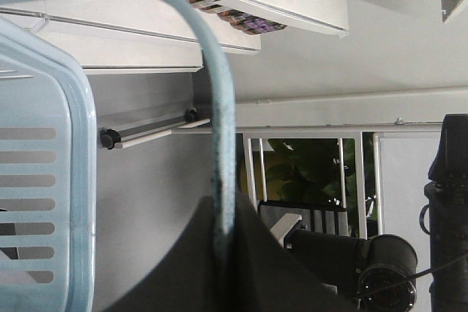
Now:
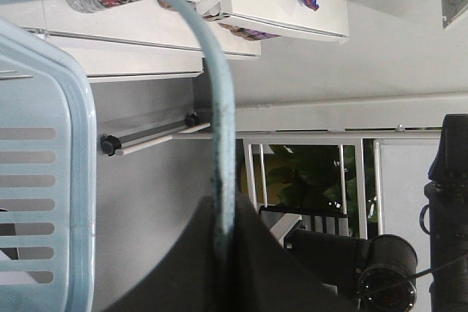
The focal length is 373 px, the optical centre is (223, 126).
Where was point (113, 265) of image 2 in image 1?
[113, 259]
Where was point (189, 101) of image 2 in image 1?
[188, 96]
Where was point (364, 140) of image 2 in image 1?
[364, 133]
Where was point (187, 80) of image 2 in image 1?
[187, 75]
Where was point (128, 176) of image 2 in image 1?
[127, 170]
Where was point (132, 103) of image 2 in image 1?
[132, 97]
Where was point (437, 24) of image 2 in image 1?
[437, 18]
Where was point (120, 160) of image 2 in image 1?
[119, 154]
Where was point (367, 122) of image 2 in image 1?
[367, 117]
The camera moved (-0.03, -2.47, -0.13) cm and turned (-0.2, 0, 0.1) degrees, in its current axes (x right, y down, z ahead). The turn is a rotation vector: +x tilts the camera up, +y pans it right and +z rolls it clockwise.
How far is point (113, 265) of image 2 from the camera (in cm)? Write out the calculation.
Match in image 1: (113, 259)
Lens distortion: small
Corrected for the turn = (113, 259) rotated by (0.2, 0, -0.1) degrees = (113, 258)
Parallax in y = 258 - 265 = -7 px, too small to triangulate
Depth ~ 129.5 cm
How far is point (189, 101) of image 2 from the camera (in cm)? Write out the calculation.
Match in image 1: (188, 96)
Lens distortion: small
Corrected for the turn = (188, 96) rotated by (0.2, 0, -0.1) degrees = (188, 95)
Parallax in y = 95 - 101 = -6 px, too small to triangulate
Depth ~ 174.1 cm
